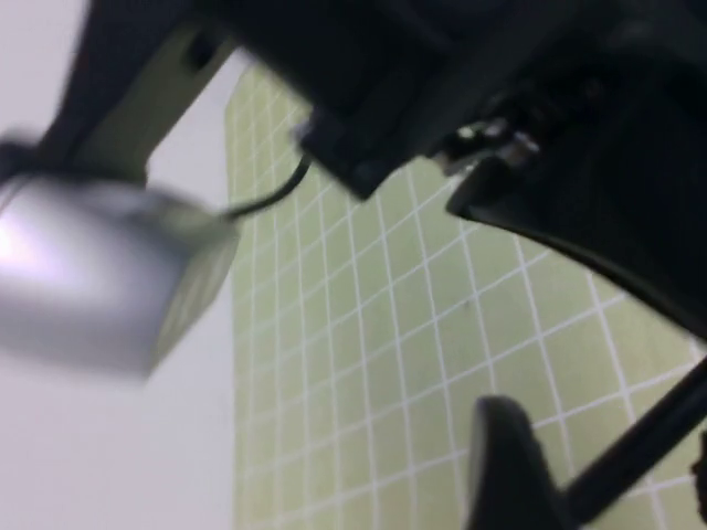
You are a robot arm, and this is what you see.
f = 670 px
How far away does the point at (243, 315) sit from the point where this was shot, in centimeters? 72.1 cm
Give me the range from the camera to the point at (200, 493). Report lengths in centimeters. 59.8 cm
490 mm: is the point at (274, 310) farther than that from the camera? yep
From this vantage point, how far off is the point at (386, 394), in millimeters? 506 mm
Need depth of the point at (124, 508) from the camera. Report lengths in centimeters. 54.9 cm
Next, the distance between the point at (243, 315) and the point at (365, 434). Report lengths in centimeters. 25.7 cm
